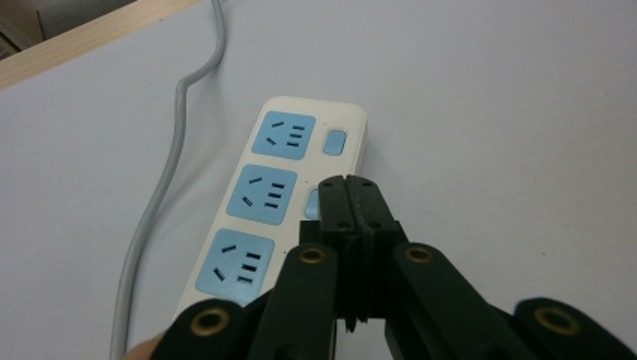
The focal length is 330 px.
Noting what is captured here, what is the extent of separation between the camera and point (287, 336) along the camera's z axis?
0.051m

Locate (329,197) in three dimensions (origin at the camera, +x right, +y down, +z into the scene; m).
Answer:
(0.003, 0.005, 0.101)

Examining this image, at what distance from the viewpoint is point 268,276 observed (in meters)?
0.165

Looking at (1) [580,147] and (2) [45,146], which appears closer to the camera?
(1) [580,147]

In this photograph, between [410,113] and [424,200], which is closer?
[424,200]

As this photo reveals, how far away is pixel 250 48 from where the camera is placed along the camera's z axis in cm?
29.4

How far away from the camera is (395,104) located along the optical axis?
245 mm

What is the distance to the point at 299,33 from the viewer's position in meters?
0.297

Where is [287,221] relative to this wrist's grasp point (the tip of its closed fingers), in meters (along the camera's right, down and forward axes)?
(-0.026, 0.015, 0.064)

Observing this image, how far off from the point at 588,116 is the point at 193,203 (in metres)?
0.278

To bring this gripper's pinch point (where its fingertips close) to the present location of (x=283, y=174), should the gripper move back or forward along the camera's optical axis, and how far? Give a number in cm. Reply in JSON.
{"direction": "forward", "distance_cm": 7.7}

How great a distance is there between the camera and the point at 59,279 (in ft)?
0.677

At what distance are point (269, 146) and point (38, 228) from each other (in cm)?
17.7

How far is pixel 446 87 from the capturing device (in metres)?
0.248

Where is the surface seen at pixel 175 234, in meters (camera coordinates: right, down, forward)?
(-0.094, 0.036, 0.213)

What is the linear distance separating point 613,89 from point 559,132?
5.9 centimetres

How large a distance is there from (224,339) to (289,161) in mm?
147

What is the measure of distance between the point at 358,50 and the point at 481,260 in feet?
0.630

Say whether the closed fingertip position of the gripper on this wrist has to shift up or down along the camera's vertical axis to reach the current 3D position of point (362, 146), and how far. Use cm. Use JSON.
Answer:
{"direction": "up", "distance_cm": 2.9}

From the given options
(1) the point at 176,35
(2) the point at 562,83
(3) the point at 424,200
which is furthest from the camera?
(1) the point at 176,35

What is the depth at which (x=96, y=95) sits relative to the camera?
11.27 inches

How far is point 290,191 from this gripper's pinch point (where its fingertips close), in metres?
0.076

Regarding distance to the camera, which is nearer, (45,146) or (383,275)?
(383,275)

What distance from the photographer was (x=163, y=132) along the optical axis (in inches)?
10.09

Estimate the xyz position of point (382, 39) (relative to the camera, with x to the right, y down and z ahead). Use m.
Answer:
(0.055, -0.122, 0.281)

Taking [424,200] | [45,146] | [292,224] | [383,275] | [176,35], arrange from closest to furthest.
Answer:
[383,275] < [292,224] < [424,200] < [45,146] < [176,35]

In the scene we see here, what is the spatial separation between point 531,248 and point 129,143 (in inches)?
11.29
